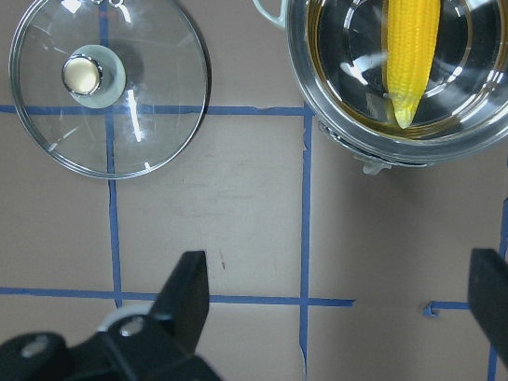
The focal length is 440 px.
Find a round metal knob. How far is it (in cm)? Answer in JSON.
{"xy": [81, 72], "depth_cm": 44.9}
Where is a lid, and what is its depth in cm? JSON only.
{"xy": [110, 77], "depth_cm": 46.9}
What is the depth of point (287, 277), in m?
0.539
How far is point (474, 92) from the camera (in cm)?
41.7
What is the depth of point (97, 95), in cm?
46.4
